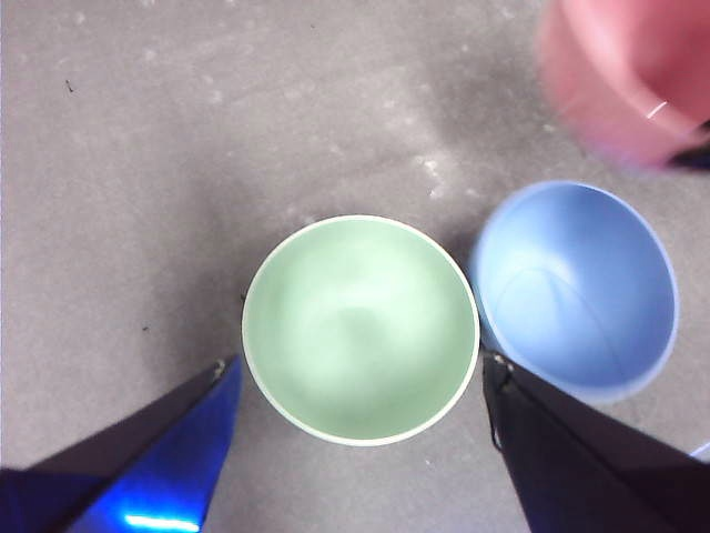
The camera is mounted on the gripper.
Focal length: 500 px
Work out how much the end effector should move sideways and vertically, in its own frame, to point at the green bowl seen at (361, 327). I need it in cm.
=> Move the gripper 0.3 centimetres to the left and 10.9 centimetres down.
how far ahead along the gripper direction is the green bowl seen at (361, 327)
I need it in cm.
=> 24.5 centimetres or so.
